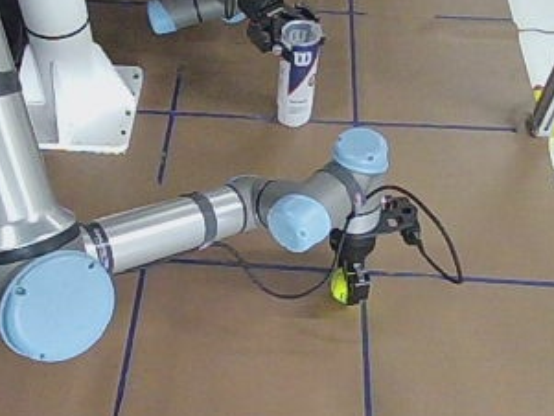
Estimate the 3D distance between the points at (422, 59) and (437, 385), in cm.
84.8
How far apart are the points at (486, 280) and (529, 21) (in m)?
1.000
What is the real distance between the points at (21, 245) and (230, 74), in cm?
103.3
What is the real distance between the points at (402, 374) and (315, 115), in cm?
62.8
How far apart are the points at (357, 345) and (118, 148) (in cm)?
64.5
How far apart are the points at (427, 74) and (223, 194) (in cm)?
82.7
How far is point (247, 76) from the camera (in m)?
1.556
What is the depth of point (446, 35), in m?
1.636
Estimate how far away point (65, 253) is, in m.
0.662
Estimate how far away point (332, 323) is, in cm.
117.6
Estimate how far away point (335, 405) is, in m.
1.085
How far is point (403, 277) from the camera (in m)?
1.228
